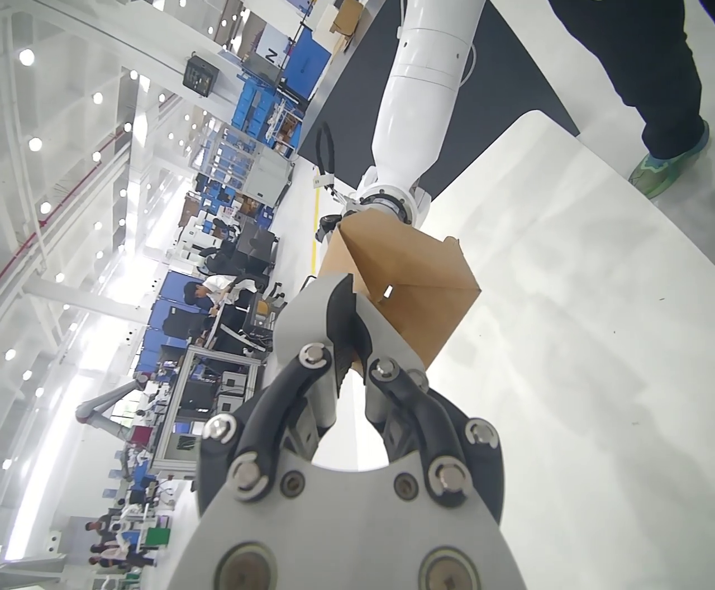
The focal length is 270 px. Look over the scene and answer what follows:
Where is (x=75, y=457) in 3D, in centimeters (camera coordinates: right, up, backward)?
(-538.4, -311.8, -474.3)

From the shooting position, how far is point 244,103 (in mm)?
5171

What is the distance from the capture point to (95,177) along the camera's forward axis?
5307 mm

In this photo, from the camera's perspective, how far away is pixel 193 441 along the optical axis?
2.576 meters

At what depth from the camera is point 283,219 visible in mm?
5244

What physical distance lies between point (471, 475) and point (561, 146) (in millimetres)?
516

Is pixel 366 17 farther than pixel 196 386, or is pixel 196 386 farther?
pixel 196 386

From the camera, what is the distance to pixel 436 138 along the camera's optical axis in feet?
1.019

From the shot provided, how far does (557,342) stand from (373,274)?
0.309 m

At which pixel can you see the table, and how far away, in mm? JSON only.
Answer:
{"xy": [558, 363], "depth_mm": 313}

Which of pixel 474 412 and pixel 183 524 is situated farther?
pixel 183 524

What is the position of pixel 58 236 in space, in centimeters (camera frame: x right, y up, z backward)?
(-568.5, 121.2, -480.8)

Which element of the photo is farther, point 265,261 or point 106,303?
point 106,303

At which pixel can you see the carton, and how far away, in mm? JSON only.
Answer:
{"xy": [413, 274], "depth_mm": 151}

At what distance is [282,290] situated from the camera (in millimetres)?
3694

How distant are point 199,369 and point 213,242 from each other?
83.74 inches

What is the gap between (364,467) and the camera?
1.731 feet

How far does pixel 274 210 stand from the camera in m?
5.957

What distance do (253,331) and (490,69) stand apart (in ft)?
9.667
